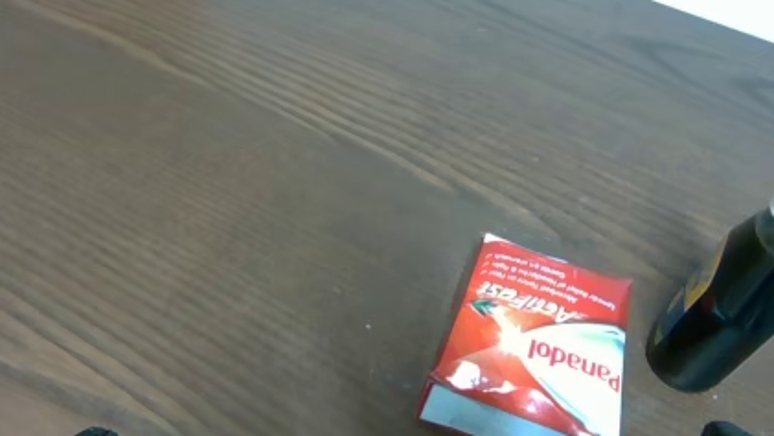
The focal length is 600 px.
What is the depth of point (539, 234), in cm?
32.0
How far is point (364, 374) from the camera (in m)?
0.249
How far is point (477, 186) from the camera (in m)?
0.337
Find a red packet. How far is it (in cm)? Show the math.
Location: (528, 374)
Endpoints: (455, 321), (621, 387)
Apparent size = √((621 - 455)² + (387 - 321)²) = 179 px
Actual size ≈ 6.7 cm
Depth = focal length · actual size / apparent size = 600 · 6.7 / 179 = 22.5 cm
